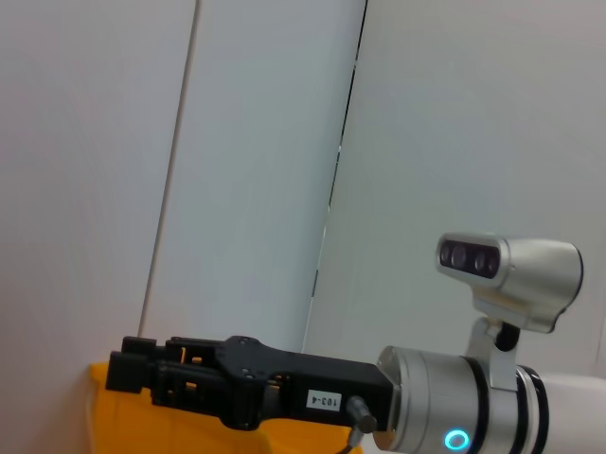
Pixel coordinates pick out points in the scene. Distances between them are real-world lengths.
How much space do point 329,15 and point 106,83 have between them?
40.5 centimetres

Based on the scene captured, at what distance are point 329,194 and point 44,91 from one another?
0.543m

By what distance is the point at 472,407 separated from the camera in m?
0.360

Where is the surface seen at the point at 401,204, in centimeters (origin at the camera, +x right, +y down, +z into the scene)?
(15.6, -3.7, 85.9)

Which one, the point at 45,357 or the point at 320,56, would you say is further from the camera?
the point at 320,56

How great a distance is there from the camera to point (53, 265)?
17.56 inches

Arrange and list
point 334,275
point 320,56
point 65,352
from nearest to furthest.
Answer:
1. point 65,352
2. point 320,56
3. point 334,275

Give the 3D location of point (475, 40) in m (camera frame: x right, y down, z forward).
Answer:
(0.251, -0.266, 0.814)

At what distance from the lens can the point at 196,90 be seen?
55.0 centimetres

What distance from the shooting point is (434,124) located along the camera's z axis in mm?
839

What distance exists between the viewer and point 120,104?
18.63 inches

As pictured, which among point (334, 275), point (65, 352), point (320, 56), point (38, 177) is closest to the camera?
point (38, 177)

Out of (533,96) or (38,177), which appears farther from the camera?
(533,96)

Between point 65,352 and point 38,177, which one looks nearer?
point 38,177

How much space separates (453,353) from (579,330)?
165 mm

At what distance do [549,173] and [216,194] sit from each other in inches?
17.90

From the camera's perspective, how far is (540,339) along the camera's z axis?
0.776m

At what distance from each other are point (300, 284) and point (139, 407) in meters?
0.422

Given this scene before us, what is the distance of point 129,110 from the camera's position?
48.1 centimetres

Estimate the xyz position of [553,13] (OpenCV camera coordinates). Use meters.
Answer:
(0.341, -0.288, 0.774)

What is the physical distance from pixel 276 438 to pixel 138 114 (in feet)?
1.066

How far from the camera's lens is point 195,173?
57.4cm

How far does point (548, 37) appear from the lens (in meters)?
0.777
